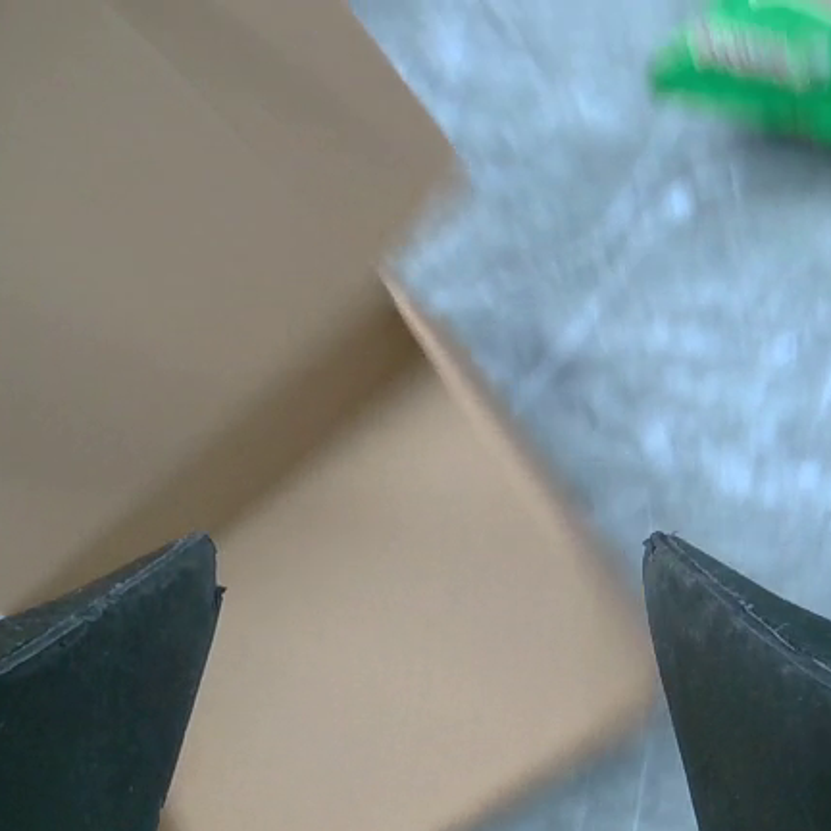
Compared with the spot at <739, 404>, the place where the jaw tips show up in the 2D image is lower.
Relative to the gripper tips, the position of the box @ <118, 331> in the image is higher.
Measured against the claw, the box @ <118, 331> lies left.
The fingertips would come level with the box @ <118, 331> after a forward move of 5.8 inches.
